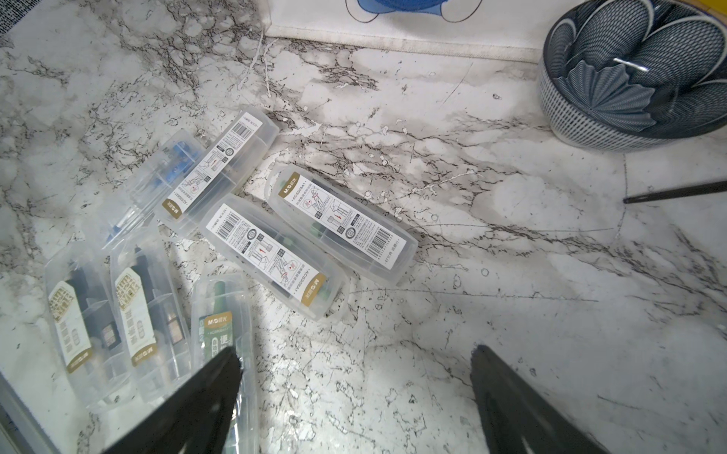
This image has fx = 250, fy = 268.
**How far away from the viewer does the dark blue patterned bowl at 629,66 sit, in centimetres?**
Approximately 20.1 centimetres

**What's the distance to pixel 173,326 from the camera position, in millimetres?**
Approximately 203 millimetres

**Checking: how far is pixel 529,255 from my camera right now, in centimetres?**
Approximately 19.5 centimetres

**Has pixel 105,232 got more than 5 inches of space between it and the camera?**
Yes

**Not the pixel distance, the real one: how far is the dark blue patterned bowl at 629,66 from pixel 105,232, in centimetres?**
Approximately 47.2 centimetres

